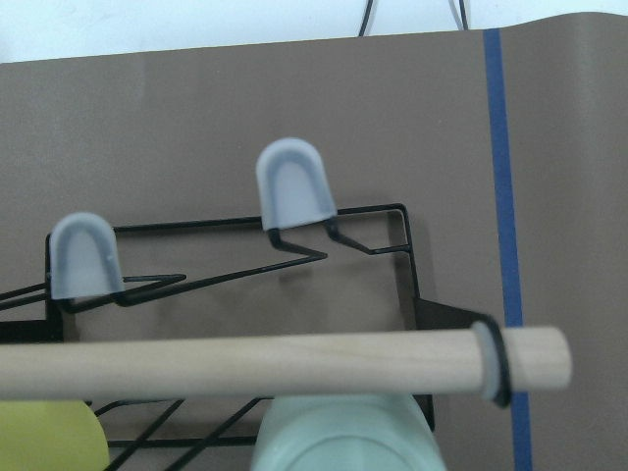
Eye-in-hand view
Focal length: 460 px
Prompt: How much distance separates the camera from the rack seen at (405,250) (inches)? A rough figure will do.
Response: 11 in

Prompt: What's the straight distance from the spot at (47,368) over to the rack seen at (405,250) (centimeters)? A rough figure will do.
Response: 21 cm

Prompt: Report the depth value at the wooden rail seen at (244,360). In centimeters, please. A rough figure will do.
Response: 10 cm

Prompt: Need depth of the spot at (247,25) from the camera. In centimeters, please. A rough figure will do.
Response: 40 cm

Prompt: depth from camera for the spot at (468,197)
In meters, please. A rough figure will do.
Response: 0.28 m

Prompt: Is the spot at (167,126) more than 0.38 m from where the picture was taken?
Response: nope

